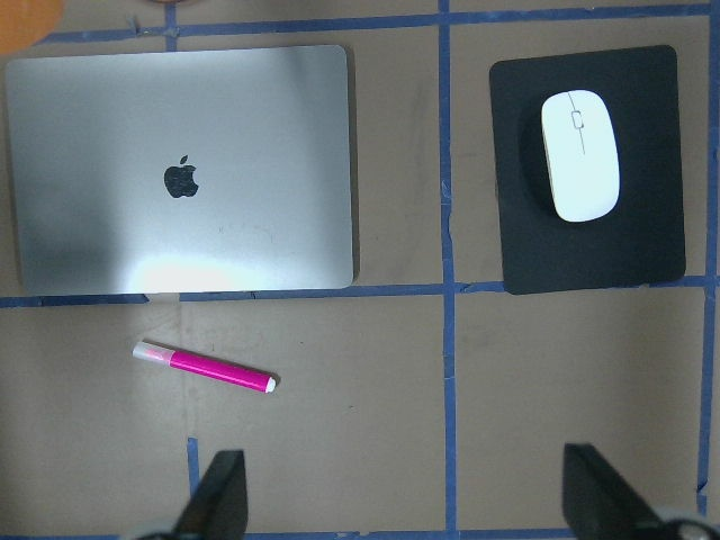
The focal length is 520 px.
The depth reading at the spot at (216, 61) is 46.2 cm.
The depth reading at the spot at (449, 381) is 49.1 cm.
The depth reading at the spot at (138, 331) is 49.3 cm.
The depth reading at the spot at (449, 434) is 49.6 cm.
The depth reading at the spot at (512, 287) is 48.0 cm.
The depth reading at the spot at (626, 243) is 47.4 cm.
